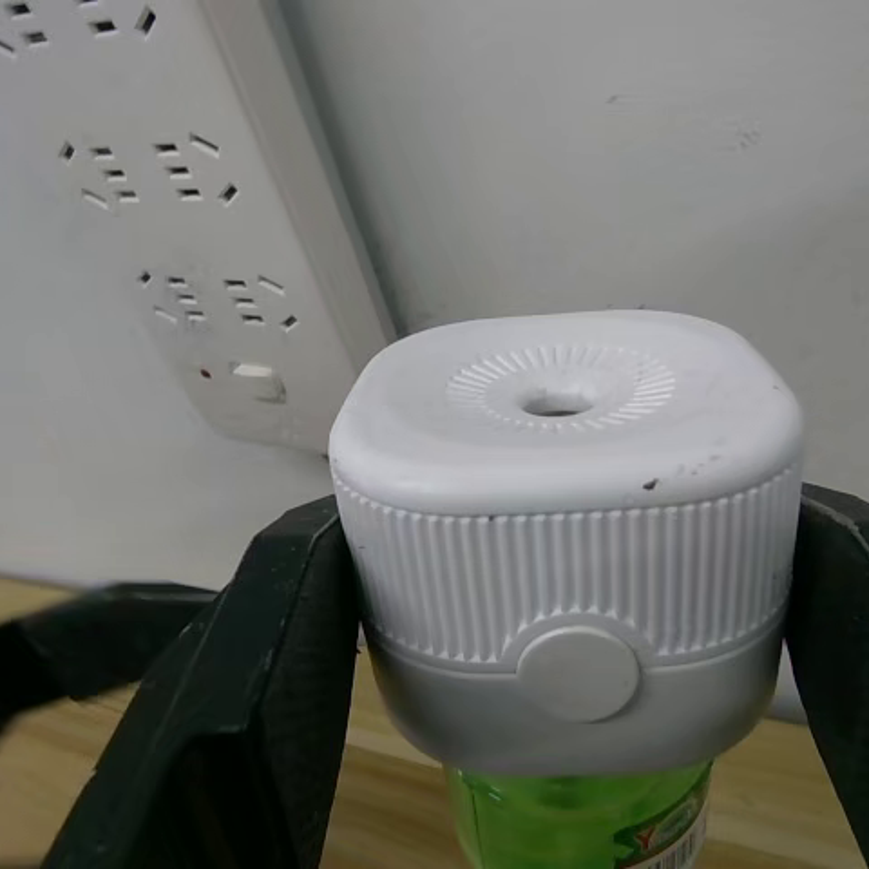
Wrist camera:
Does the width of the small white cap at column 569, row 487 fall short of 10 cm? (yes/no) yes
In the frame, which way do you look from the small white cap at column 569, row 487 to find the green bottle at column 578, row 822: down or up? down
